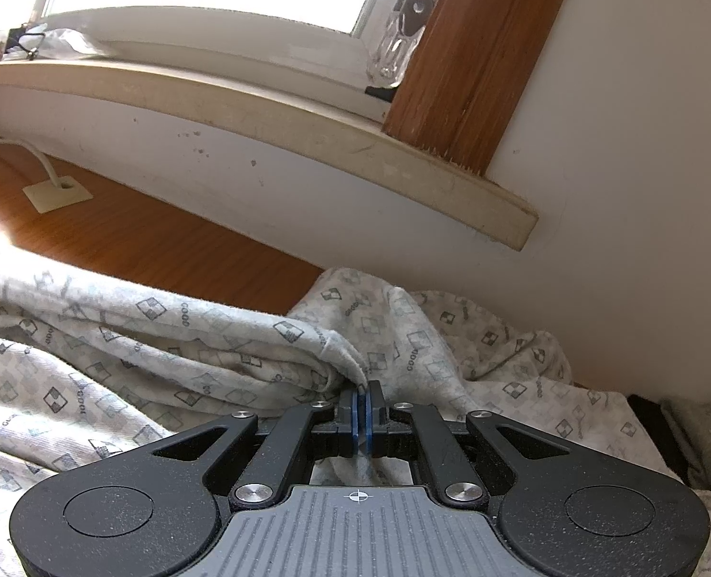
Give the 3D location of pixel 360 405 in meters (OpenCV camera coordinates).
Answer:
(0.002, 0.038, 0.112)

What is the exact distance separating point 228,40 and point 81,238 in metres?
0.261

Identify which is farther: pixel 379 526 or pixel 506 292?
pixel 506 292

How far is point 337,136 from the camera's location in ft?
0.750

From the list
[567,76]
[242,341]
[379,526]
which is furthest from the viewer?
[567,76]

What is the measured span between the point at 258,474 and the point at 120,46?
51.3 cm

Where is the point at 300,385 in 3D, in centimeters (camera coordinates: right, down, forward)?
(-2.0, 3.5, 12.5)

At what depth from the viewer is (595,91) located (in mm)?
188

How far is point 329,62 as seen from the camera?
296 millimetres

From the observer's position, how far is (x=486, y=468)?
0.233 feet

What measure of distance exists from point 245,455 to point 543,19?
0.962 feet

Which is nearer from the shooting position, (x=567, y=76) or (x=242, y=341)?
(x=242, y=341)

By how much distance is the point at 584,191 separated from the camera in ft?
0.729

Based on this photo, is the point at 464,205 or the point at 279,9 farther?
the point at 279,9

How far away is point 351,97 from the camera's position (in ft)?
0.965

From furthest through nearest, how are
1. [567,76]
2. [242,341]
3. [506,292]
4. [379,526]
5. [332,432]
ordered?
[506,292], [567,76], [242,341], [332,432], [379,526]

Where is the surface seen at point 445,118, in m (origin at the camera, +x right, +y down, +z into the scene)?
(0.059, -0.115, 0.217)

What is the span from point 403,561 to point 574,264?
27.1 centimetres

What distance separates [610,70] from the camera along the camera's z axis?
0.177 metres

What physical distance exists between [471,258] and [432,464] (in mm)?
218

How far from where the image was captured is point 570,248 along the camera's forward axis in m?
0.242

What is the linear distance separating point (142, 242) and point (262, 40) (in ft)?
0.798

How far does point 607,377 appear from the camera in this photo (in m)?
0.276
